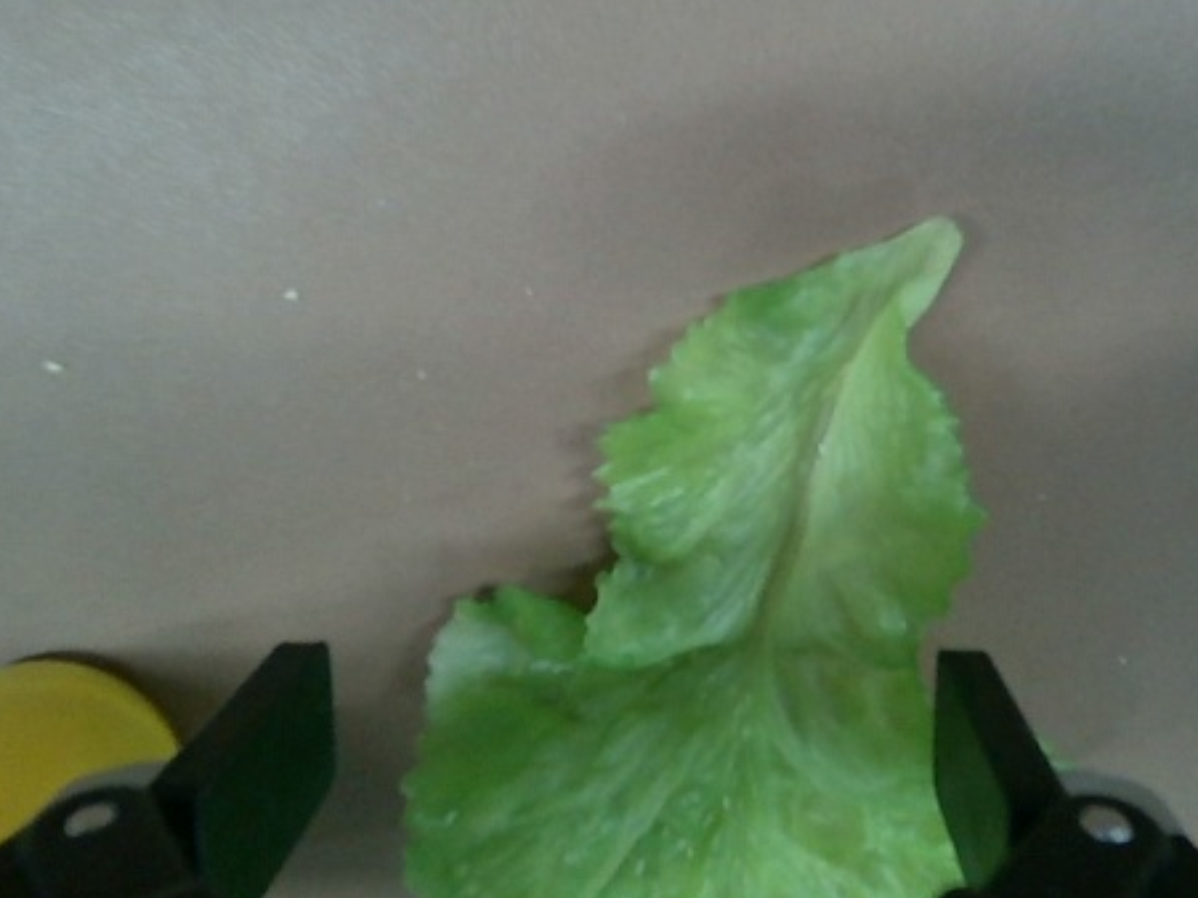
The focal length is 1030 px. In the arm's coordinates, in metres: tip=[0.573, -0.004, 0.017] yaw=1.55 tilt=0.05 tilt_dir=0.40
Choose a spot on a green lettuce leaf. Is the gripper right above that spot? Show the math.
Green lettuce leaf: pixel (689, 758)
Spot straight below the gripper: (645, 637)
Offset right in the picture: about 0.007 m
Offset up in the picture: about -0.024 m
Picture right, in the arm's axes = (cos(yaw), sin(yaw)) = (cos(1.55), sin(1.55)) = (0.021, 1.000)
Picture up, in the arm's axes = (-sin(yaw), cos(yaw)) = (-1.000, 0.021)
Move = offset right * picture right + offset up * picture up = 0.007 * (0.021, 1.000) + (-0.024) * (-1.000, 0.021) = (0.024, 0.006) m
Goal = tip + move = (0.573, -0.004) + (0.024, 0.006) = (0.597, 0.002) m
Distance to move = sqrt(0.024^2 + 0.006^2) = 0.025 m
Lined up (within 0.02 m)? 0.025 >= 0.02, so no
